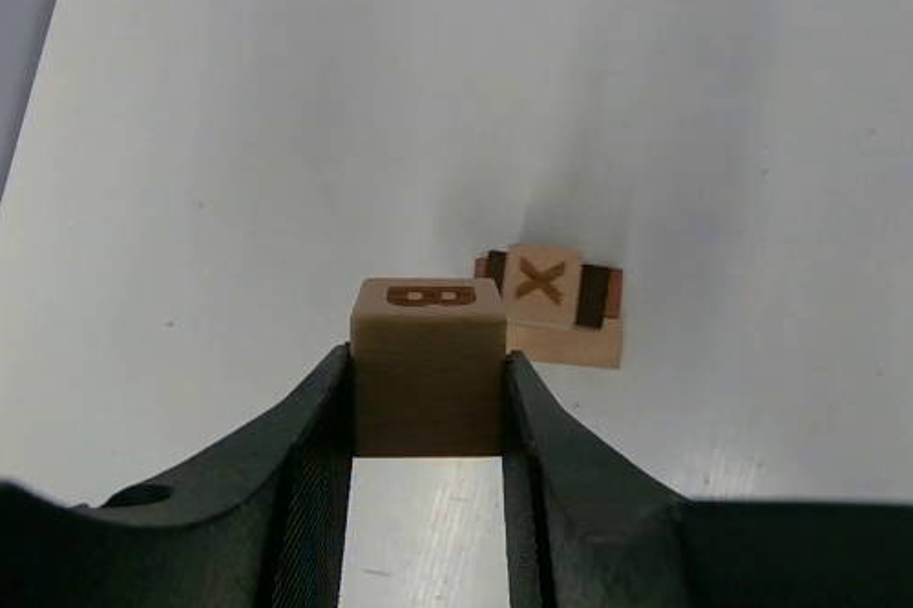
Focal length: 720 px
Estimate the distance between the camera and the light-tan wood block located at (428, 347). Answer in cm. 13.6 centimetres
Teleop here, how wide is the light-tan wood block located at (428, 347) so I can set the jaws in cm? 2.8 centimetres
